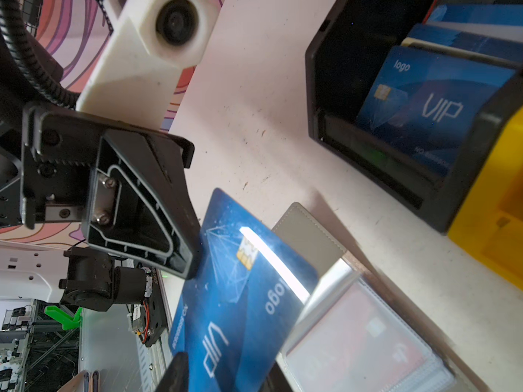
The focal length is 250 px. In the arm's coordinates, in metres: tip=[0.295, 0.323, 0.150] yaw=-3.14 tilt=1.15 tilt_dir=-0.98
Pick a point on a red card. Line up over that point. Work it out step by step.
Red card: pixel (354, 347)
Spot straight below the gripper: (222, 361)
Gap right in the image ≈ -0.011 m (as if seen from straight overhead; perspective puts the point's pixel right of the landing spot)
Gap up in the image ≈ -0.001 m
Image right, in the arm's axes = (cos(yaw), sin(yaw)) = (cos(-3.14), sin(-3.14)) = (-1.000, -0.002)
Image up, in the arm's axes = (-sin(yaw), cos(yaw)) = (0.002, -1.000)
Move = gap right × image right + gap up × image up = -0.011 × (-1.000, -0.002) + (-0.001) × (0.002, -1.000) = (0.011, 0.001) m
New position = tip + move = (0.295, 0.323) + (0.011, 0.001) = (0.306, 0.324) m
Distance to move = √(0.011² + 0.001²) = 0.011 m
Already lined up (within 0.02 m)? 0.011 < 0.02, so yes
